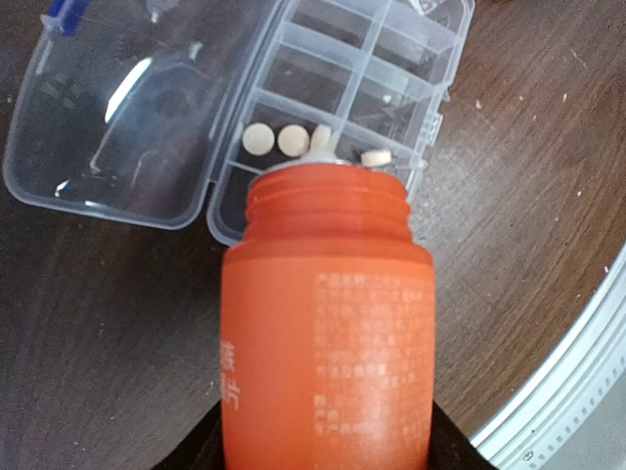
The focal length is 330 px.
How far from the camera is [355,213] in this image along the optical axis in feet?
0.213

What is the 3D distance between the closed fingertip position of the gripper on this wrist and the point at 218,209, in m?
0.080

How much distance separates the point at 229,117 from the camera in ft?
0.360

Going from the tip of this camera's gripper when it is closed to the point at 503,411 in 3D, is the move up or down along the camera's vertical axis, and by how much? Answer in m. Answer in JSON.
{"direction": "down", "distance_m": 0.057}

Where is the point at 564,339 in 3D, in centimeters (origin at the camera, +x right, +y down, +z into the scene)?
(16.1, 6.2, 17.1)

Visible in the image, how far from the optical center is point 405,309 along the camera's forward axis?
0.060 meters

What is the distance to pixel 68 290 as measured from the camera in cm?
11.5

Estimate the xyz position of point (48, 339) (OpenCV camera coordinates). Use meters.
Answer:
(-0.132, 0.045, 0.117)

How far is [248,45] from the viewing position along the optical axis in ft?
0.347

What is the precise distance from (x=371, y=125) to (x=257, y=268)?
3.00 inches

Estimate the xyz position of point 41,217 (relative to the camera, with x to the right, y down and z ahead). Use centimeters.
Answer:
(-12.0, -1.2, 10.6)

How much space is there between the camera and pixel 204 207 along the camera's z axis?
118 millimetres

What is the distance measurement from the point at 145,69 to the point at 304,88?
6.3 centimetres

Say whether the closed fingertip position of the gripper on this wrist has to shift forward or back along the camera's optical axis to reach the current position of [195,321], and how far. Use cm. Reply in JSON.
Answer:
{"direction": "forward", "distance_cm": 3.5}

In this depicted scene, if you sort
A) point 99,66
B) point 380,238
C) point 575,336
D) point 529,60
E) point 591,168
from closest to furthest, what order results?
point 380,238 → point 99,66 → point 529,60 → point 591,168 → point 575,336

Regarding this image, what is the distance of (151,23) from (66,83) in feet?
0.141

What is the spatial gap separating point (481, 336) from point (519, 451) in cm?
14.0

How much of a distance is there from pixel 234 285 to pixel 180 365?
0.301 feet

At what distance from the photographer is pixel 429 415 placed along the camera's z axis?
0.214 ft

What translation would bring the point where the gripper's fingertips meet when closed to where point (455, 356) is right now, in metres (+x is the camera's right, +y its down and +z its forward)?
(0.068, 0.005, 0.062)

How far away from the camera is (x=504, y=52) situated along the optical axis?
0.122m

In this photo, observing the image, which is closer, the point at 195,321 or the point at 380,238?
the point at 380,238

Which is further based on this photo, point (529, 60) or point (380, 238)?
point (529, 60)

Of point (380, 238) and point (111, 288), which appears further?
point (111, 288)

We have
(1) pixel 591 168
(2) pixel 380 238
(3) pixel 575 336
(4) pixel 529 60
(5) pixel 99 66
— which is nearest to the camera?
(2) pixel 380 238

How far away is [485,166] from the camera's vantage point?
13.3 cm

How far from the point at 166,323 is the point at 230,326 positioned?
7.8 cm
